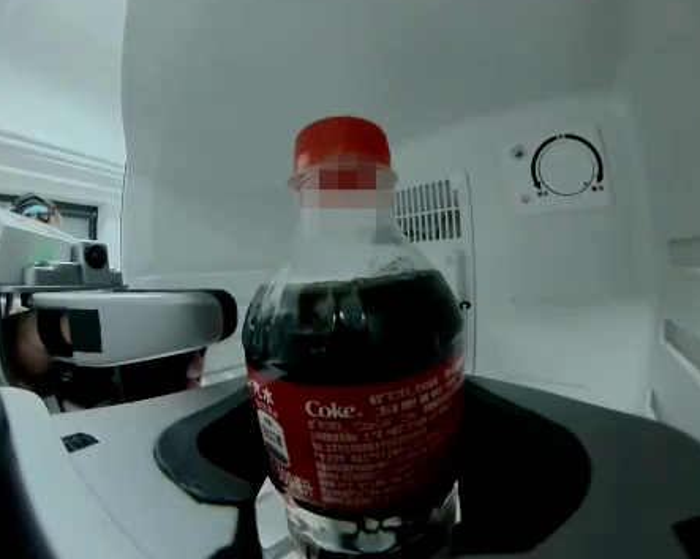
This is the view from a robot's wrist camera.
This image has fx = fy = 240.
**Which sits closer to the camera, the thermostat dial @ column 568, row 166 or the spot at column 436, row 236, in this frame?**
the thermostat dial @ column 568, row 166

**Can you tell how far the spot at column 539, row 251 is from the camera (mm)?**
126 millimeters

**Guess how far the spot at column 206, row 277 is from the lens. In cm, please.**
25 centimeters

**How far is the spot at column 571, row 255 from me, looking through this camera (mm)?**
111 millimeters

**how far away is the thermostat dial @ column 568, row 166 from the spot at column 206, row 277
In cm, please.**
33 centimeters

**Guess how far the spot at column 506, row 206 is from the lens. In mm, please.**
137 millimeters

